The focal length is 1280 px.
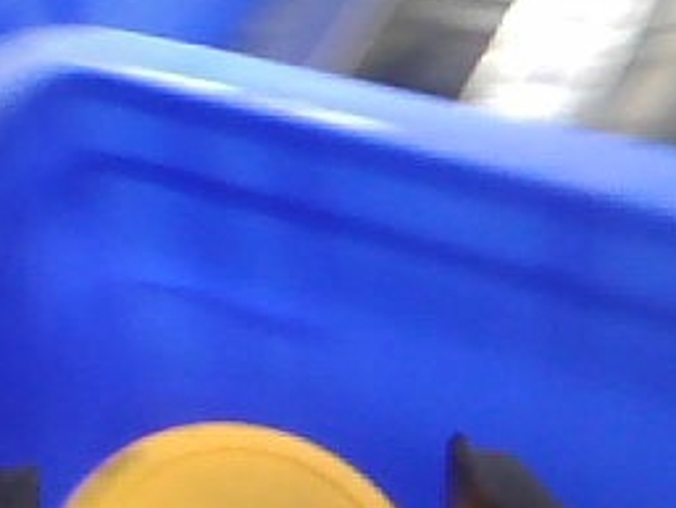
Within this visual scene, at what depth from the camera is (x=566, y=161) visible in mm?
252

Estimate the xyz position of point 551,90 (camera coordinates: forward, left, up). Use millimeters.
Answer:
(504, -82, 63)

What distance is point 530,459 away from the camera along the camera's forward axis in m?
0.326

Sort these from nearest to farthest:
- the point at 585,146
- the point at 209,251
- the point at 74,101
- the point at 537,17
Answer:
the point at 585,146
the point at 74,101
the point at 209,251
the point at 537,17

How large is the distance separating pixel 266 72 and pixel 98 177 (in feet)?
0.205

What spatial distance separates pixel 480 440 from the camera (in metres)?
0.331

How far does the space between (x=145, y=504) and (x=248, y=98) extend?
0.180m

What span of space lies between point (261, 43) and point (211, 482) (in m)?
0.430

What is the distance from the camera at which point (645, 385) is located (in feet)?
0.932

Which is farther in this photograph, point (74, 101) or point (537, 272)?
point (74, 101)

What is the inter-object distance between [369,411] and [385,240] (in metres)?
0.072

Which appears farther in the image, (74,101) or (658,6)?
(658,6)

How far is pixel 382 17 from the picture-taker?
0.535 meters

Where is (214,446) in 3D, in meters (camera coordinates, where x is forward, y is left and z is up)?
(0.109, 0.010, -0.016)

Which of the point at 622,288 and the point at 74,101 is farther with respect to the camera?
the point at 74,101

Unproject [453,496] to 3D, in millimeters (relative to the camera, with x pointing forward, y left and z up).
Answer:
(111, -10, -20)

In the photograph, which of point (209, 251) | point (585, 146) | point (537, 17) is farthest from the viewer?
point (537, 17)

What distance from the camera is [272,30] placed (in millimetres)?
527

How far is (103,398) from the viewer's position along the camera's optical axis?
36.6 cm

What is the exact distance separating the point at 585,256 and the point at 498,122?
0.104ft

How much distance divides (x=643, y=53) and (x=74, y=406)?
30.7 centimetres

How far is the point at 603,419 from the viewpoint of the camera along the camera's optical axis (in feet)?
0.986

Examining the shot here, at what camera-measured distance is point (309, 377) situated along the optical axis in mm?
346
